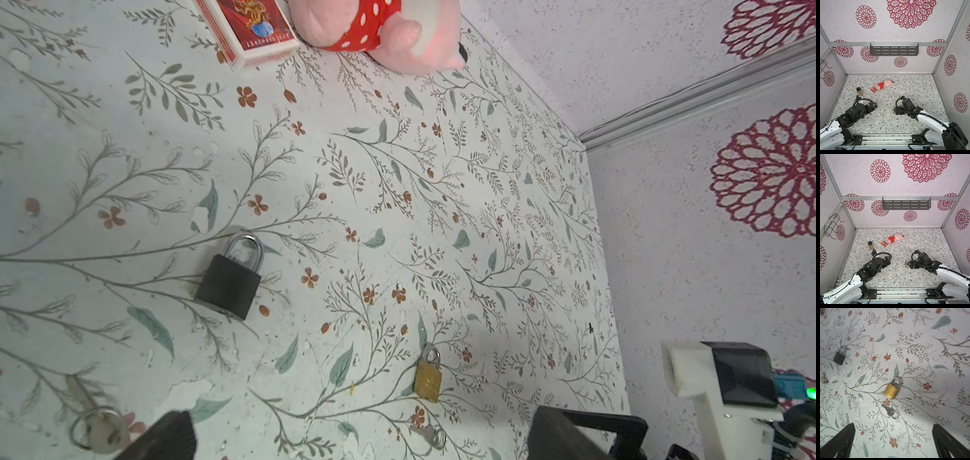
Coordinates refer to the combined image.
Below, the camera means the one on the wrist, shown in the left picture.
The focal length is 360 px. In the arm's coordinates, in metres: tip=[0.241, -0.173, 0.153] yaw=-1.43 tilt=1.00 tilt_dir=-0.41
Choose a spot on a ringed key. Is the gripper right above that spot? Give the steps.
Ringed key: pixel (98, 427)
Spot straight below the gripper: (189, 394)
Gap right in the image ≈ -0.040 m
Gap up in the image ≈ -0.011 m
Image right, in the arm's axes = (cos(yaw), sin(yaw)) = (cos(-1.43), sin(-1.43)) = (0.140, -0.990)
Image up, in the arm's axes = (-sin(yaw), cos(yaw)) = (0.990, 0.140)
Move = gap right · image right + gap up · image up = -0.040 · (0.140, -0.990) + (-0.011) · (0.990, 0.140) = (-0.016, 0.038) m
Target = tip + move = (0.241, -0.173) + (-0.016, 0.038) = (0.225, -0.135) m
Distance to move = √((-0.016)² + 0.038²) = 0.041 m
Lined up (within 0.02 m)? 0.041 ≥ 0.02, so no
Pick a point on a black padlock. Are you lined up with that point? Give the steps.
Black padlock: pixel (229, 279)
Spot straight below the gripper: (189, 394)
Gap right in the image ≈ 0.012 m
Gap up in the image ≈ 0.060 m
Image right, in the arm's axes = (cos(yaw), sin(yaw)) = (cos(-1.43), sin(-1.43)) = (0.140, -0.990)
Image up, in the arm's axes = (-sin(yaw), cos(yaw)) = (0.990, 0.140)
Move = gap right · image right + gap up · image up = 0.012 · (0.140, -0.990) + 0.060 · (0.990, 0.140) = (0.061, -0.003) m
Target = tip + move = (0.241, -0.173) + (0.061, -0.003) = (0.302, -0.176) m
Distance to move = √(0.061² + (-0.003)²) = 0.061 m
Lined up (within 0.02 m)? 0.061 ≥ 0.02, so no
